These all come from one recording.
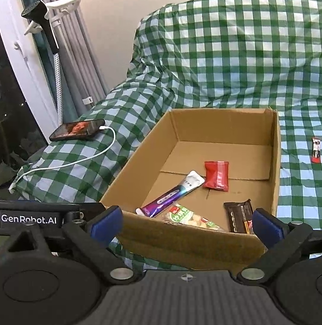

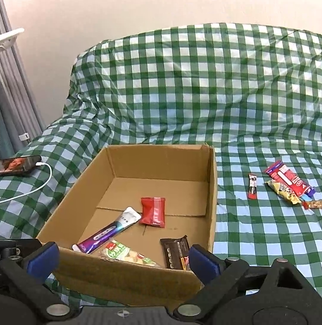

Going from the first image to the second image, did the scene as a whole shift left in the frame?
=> yes
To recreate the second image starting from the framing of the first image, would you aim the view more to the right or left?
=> right
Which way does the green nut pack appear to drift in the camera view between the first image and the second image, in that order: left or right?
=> left
